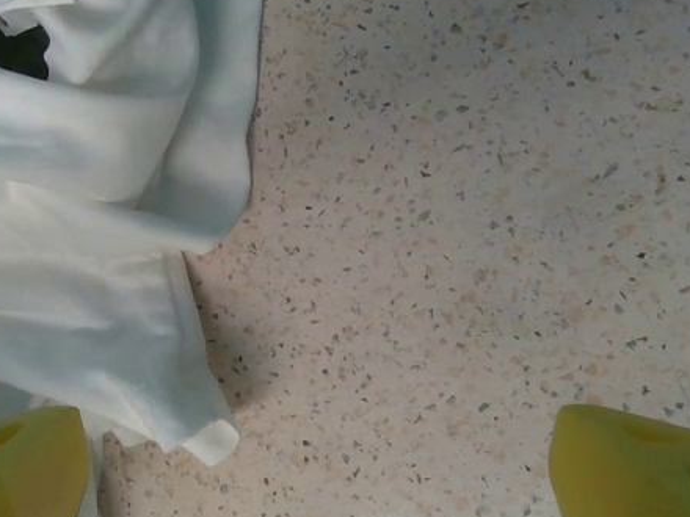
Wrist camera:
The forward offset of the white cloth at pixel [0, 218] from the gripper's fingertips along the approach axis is 4.7 inches.
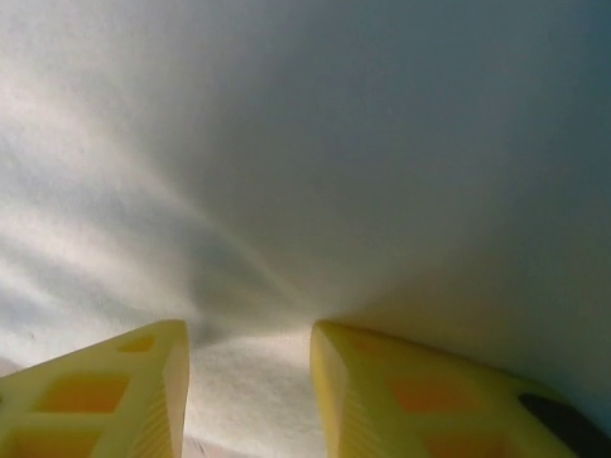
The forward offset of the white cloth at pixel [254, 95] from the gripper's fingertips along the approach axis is 0.4 inches.
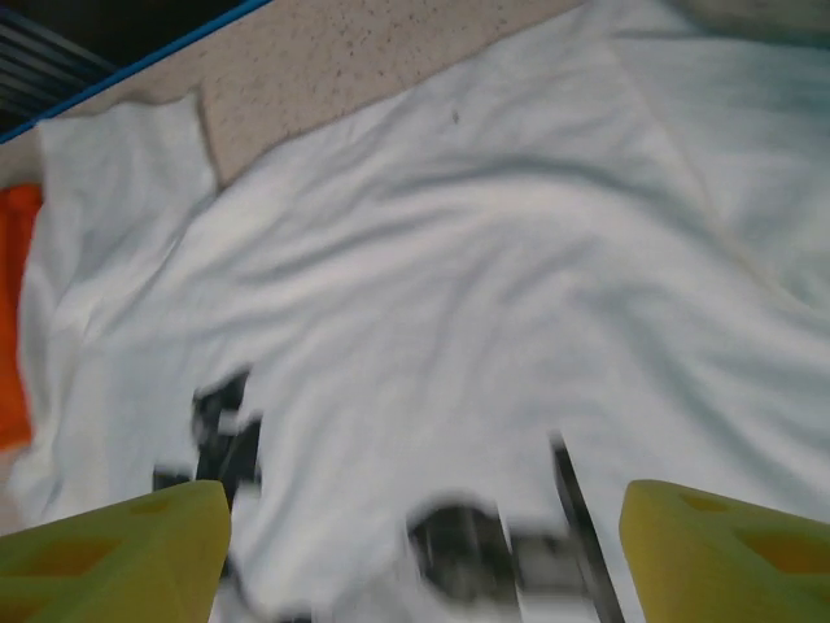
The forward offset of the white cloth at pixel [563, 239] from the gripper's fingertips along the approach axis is 6.8 inches.
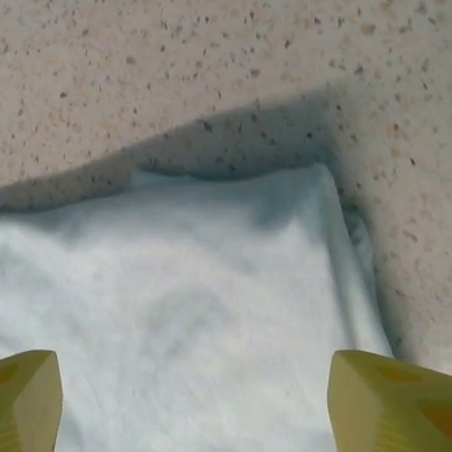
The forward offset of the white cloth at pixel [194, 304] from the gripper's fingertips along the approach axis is 3.5 inches.
